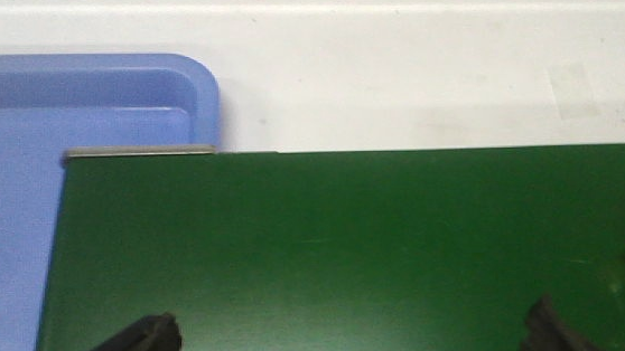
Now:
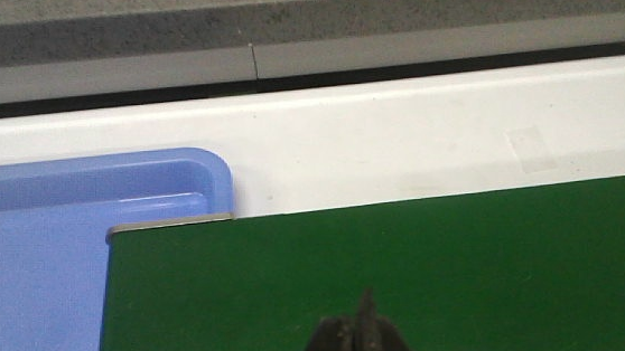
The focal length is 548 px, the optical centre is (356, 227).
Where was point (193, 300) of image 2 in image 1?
[159, 244]
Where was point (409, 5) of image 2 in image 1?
out of view
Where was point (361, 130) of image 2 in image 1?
[376, 49]
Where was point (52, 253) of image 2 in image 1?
[10, 164]
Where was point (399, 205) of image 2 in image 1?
[411, 151]
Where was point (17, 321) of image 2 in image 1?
out of view
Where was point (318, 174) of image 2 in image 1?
[322, 99]
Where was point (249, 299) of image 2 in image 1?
[225, 249]
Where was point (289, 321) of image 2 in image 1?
[269, 280]
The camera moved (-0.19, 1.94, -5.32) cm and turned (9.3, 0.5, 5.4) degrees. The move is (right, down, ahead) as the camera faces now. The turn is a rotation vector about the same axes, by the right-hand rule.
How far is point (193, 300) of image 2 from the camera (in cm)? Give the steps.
Same point in image 1: (159, 244)
Lens distortion: small
Corrected for the turn = (159, 244) rotated by (-9.3, -0.5, -5.4) degrees = (156, 354)
Disparity in y = 354 - 300 = 54 px
Pixels from centre = 354 - 227 = 127 px
Depth = (focal length * move down - pixels from centre * move ahead) / disparity = (548 * 1.94 - 127 * (-5.32)) / 54 = (1063.12 - (-675.64)) / 54 = 1738.76 / 54 = 32.2 cm
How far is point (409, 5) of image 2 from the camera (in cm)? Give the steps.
Same point in image 1: out of view, so can't triangulate
Estimated depth: about 44.4 cm
